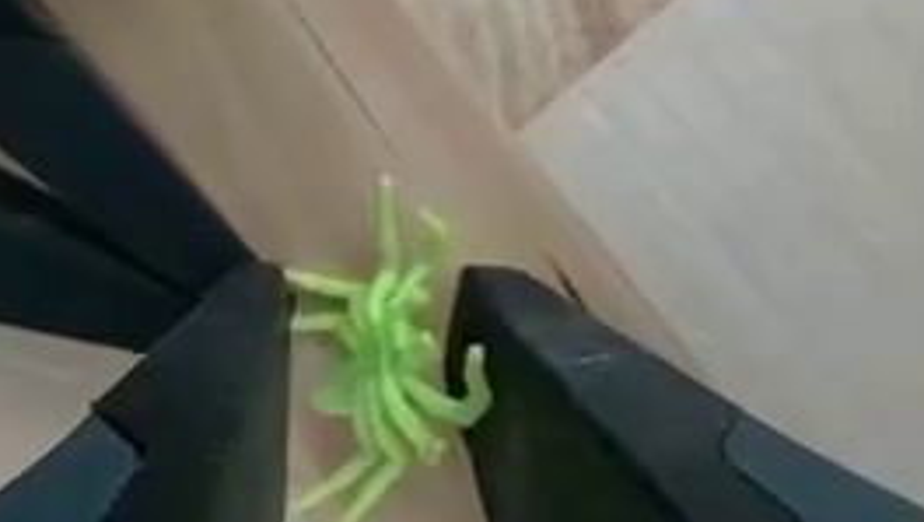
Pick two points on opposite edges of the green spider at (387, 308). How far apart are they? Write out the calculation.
Real size ≈ 2.9 cm
Edge pixels: (383, 184), (393, 485)
Size in the image = sqrt((393 - 383)^2 + (485 - 184)^2) = 301 px
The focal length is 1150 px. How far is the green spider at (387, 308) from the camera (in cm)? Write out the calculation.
Distance from the camera = focal length * real size / size in the image = 1150 * 2.9 / 301 = 11.1 cm
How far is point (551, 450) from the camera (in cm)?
8.4
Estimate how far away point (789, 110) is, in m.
0.091
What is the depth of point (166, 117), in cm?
12.3
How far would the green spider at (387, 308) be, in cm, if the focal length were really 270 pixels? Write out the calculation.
Distance from the camera = focal length * real size / size in the image = 270 * 2.9 / 301 = 2.6 cm
